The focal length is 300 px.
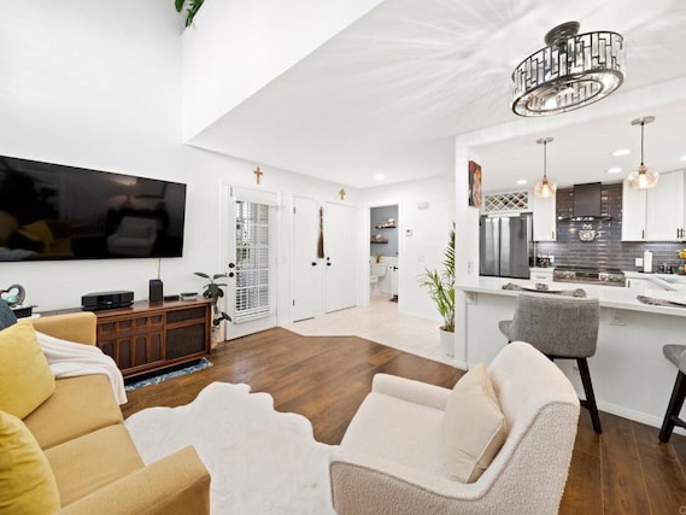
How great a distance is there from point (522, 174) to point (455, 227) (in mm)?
1998

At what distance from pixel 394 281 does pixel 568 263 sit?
3.28 m

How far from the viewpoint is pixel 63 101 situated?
254 cm

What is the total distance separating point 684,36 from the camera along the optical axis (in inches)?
65.4

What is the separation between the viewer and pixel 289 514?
4.31 ft

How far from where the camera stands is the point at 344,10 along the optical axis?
5.25 ft

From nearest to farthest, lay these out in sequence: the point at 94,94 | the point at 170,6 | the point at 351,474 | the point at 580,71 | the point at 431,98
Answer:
the point at 351,474, the point at 580,71, the point at 431,98, the point at 94,94, the point at 170,6

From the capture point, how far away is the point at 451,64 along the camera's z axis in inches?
74.9

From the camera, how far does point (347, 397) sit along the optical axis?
2385mm

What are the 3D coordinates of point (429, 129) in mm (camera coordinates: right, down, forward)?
(834, -1248, 2919)

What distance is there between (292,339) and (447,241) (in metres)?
2.84

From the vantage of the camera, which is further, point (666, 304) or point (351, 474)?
point (666, 304)

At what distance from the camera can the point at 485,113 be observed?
2.56 meters

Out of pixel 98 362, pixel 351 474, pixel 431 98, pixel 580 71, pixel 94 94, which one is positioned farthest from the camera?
pixel 94 94

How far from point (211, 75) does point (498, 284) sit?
3390 mm

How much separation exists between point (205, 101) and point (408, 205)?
354 centimetres

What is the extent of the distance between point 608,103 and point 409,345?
2.85m

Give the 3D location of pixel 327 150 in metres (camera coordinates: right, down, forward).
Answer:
(-0.20, -1.29, 3.54)

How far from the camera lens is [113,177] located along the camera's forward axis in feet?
8.94

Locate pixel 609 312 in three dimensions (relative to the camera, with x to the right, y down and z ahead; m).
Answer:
(1.97, 0.41, 2.29)

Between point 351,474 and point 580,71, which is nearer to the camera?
point 351,474

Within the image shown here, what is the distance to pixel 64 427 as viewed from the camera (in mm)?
1226
